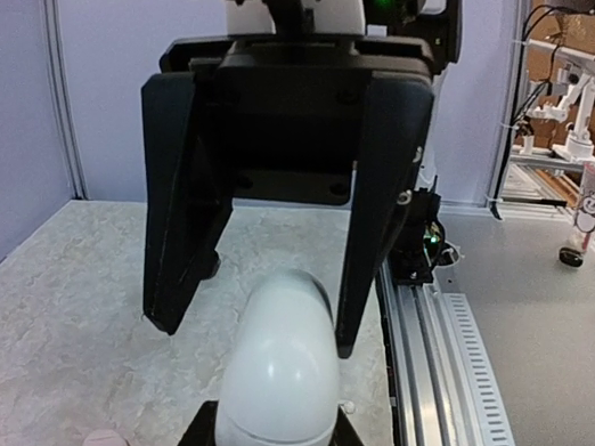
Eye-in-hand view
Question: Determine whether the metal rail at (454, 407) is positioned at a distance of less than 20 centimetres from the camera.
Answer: No

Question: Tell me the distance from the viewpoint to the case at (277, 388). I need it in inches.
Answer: 2.7 inches

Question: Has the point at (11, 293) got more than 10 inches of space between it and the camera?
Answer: Yes

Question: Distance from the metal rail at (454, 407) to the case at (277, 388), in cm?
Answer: 41.7 centimetres

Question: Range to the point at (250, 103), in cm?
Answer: 12.6 centimetres

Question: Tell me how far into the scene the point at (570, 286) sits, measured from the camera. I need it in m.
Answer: 0.582 metres

